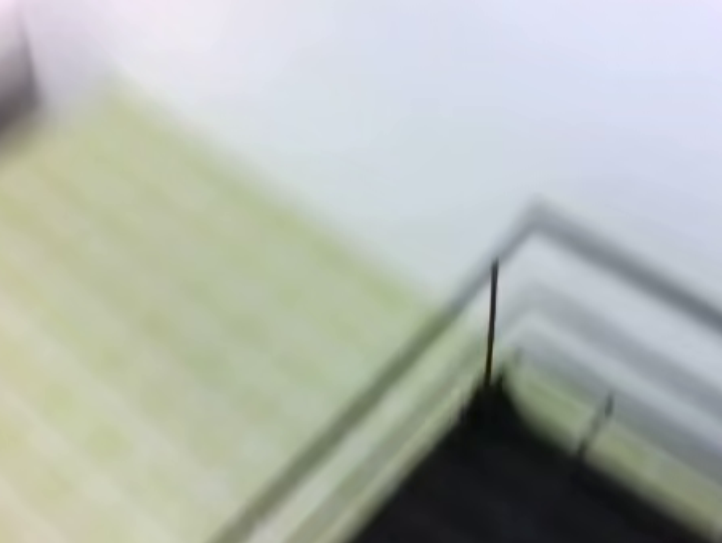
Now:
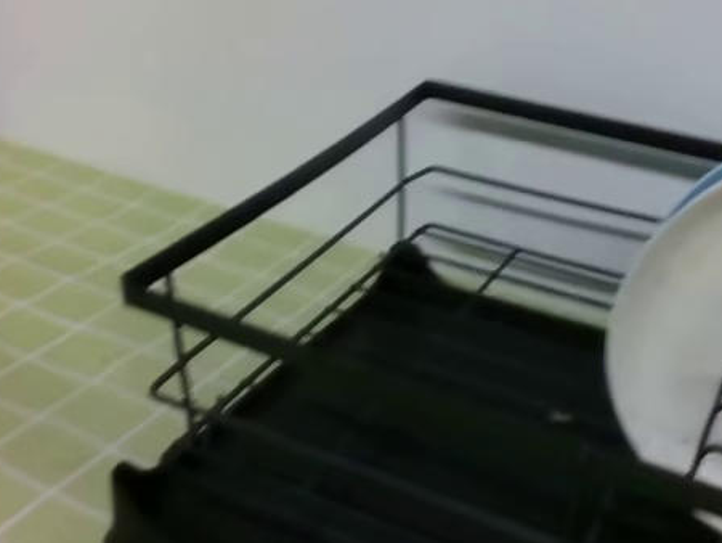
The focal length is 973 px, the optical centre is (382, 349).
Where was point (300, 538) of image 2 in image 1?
out of view
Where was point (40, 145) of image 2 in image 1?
[141, 164]
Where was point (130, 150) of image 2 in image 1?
[226, 193]
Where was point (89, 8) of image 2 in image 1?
[180, 56]
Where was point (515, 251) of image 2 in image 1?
[612, 401]
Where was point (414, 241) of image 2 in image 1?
[505, 361]
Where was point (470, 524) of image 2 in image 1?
out of view
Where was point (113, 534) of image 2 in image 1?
out of view
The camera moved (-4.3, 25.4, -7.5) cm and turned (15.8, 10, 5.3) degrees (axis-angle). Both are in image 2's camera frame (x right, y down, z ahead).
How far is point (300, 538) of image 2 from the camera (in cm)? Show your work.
In image 1: out of view, so can't triangulate
Depth ≈ 43.9 cm
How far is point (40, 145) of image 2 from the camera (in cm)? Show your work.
In image 1: (141, 164)
Lens distortion: small
Corrected for the turn = (141, 164) rotated by (-15.8, -10, -5.3) degrees = (-51, 464)
Disparity in y = 464 − 145 = 319 px
Pixels from centre = 464 − 349 = 115 px
Depth = (focal length × move down − pixels from centre × move ahead) / disparity = (973 × 25.4 − 115 × (-7.5)) / 319 = (24714.2 − (-862.5)) / 319 = 25576.7 / 319 = 80.2 cm
